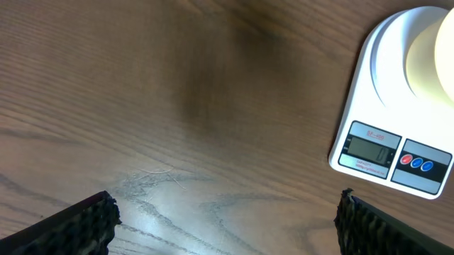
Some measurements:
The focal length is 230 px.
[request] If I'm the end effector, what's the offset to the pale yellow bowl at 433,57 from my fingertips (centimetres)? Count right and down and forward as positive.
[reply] [+19.1, -3.8, +14.9]
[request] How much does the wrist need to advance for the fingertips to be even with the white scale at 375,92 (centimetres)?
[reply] 18.6
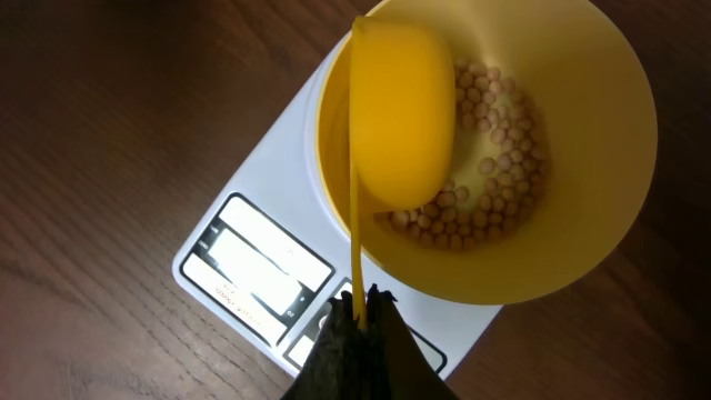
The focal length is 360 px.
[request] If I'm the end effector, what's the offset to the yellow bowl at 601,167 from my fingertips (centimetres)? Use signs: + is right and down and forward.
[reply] [+9.6, -2.5, +5.9]
